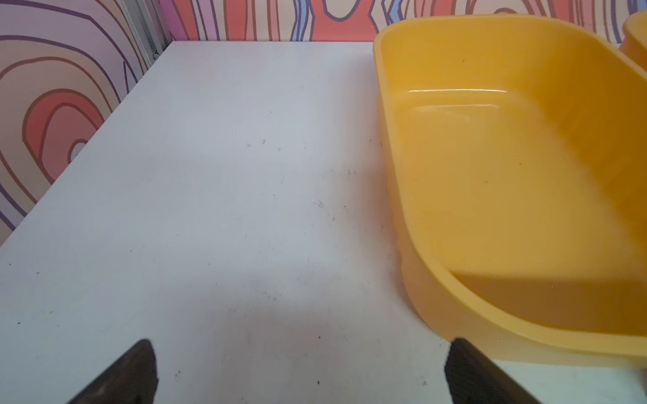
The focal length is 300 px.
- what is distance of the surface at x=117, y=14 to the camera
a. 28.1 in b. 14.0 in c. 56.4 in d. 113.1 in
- b. 14.0 in
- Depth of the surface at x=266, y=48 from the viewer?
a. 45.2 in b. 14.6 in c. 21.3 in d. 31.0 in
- b. 14.6 in
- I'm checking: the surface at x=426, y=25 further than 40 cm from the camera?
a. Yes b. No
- b. No
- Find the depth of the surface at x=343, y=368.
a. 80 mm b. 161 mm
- b. 161 mm
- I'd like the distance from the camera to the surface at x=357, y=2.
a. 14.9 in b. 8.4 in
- a. 14.9 in
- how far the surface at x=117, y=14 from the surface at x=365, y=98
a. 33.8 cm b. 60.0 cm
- a. 33.8 cm
